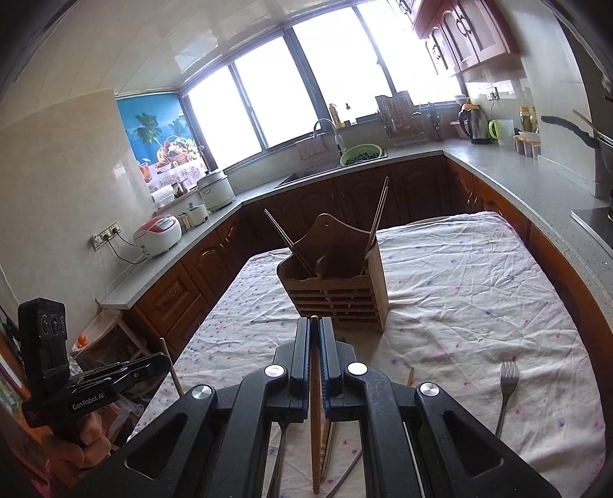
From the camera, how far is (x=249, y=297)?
1.910 ft

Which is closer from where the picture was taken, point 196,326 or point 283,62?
point 196,326

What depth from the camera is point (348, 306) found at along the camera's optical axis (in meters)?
0.35

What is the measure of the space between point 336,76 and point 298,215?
4.350ft

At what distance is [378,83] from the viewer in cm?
150.7

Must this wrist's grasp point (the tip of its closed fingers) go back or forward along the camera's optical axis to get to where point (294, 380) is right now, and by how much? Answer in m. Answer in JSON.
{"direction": "back", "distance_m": 0.052}

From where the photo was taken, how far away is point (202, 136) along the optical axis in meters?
2.12

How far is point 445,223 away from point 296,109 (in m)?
1.90

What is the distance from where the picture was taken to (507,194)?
0.47m

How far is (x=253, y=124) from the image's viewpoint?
6.485 ft

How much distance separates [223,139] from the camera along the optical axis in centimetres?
214.5

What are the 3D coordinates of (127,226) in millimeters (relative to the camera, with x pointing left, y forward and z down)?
(1288, 1272, -257)

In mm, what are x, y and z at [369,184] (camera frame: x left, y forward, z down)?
(-351, 1347, -479)

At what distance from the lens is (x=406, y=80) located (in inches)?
55.71

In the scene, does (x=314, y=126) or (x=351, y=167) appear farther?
(x=314, y=126)

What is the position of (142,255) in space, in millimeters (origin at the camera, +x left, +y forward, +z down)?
(1185, 1351, -55)

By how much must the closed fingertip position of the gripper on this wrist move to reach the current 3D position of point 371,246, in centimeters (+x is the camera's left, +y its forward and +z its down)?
(-8.3, 19.8, -6.1)

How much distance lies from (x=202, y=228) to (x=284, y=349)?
4.934ft

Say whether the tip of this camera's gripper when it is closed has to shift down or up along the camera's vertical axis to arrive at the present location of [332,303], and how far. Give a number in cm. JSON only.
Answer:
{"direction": "down", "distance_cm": 2.5}

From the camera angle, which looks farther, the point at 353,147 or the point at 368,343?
the point at 353,147

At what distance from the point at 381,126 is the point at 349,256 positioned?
1.65 m

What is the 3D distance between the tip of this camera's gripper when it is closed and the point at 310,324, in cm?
1.4

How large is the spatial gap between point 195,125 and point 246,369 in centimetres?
264.0

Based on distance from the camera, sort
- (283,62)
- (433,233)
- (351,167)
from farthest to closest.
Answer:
(283,62) → (351,167) → (433,233)

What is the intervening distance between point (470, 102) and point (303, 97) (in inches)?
58.45

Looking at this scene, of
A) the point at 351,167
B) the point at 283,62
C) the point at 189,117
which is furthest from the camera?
the point at 189,117

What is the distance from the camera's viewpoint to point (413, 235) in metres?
0.55
